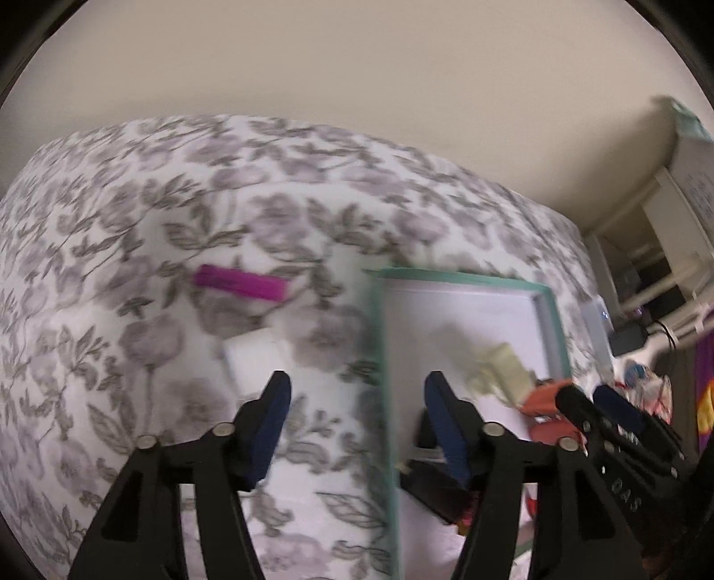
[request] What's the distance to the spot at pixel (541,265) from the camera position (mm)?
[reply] 329 millimeters.
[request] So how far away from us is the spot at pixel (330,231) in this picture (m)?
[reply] 0.259 meters.
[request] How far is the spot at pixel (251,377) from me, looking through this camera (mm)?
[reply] 170 millimeters.
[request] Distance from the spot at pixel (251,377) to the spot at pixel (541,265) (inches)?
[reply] 15.3 inches.
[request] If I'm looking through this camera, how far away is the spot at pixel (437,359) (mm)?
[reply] 233 millimeters.
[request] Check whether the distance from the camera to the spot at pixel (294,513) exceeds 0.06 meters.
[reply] Yes.
